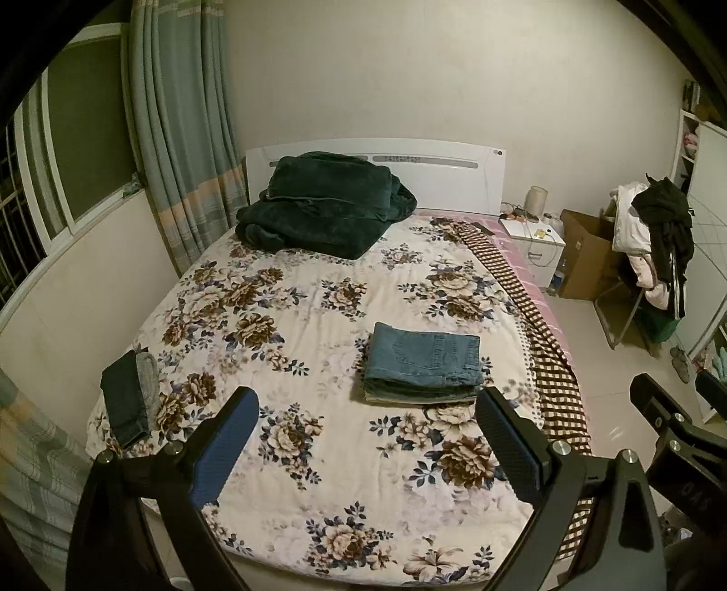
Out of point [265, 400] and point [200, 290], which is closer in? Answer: point [265, 400]
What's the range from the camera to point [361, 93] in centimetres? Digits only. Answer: 137.7
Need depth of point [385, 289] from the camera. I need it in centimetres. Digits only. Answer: 108.4
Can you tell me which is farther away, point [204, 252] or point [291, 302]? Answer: point [204, 252]
